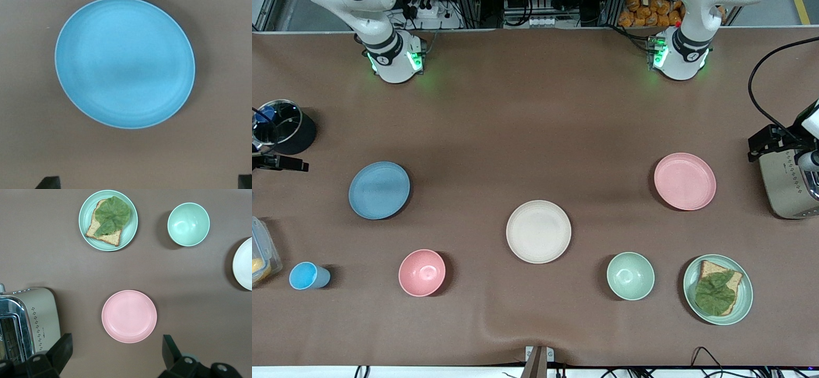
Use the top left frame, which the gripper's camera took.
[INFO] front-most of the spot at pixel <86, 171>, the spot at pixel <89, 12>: the spot at pixel <89, 12>
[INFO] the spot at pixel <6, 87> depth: 51.6 centimeters
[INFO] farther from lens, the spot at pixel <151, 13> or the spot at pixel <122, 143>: the spot at pixel <122, 143>
